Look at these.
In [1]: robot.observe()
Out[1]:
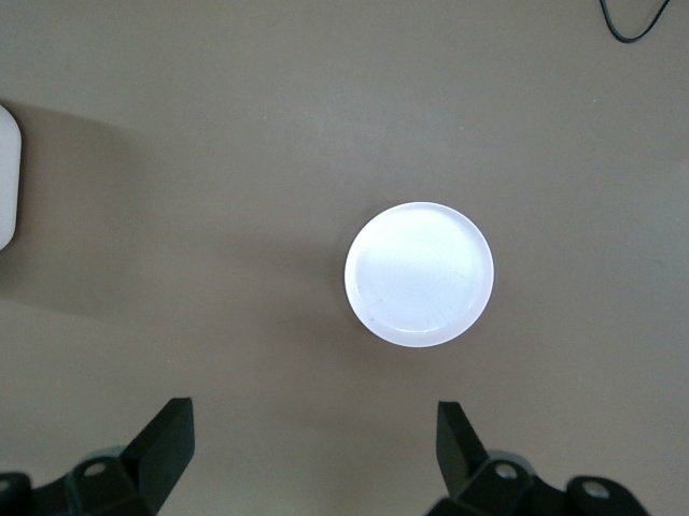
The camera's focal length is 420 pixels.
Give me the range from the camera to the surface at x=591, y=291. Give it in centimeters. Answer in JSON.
{"answer_cm": 52.7}

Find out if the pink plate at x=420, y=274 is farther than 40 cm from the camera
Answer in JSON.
{"answer": true}

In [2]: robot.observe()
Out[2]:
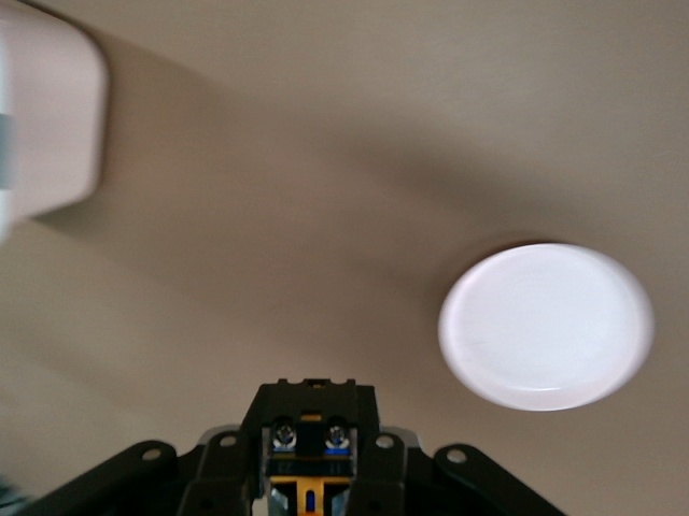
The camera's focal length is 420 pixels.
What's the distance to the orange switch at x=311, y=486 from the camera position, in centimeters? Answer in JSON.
{"answer_cm": 11.2}

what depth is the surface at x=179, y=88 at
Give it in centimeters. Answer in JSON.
{"answer_cm": 42.8}

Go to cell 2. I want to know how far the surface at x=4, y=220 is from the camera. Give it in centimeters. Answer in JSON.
{"answer_cm": 39.3}

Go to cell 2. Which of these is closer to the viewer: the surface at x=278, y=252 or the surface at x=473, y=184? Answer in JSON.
{"answer": "surface at x=473, y=184"}

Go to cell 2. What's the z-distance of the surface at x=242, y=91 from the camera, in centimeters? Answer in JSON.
{"answer_cm": 41.3}

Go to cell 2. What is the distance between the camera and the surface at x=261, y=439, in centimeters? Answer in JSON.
{"answer_cm": 12.5}

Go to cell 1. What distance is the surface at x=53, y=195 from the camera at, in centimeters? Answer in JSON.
{"answer_cm": 53.1}

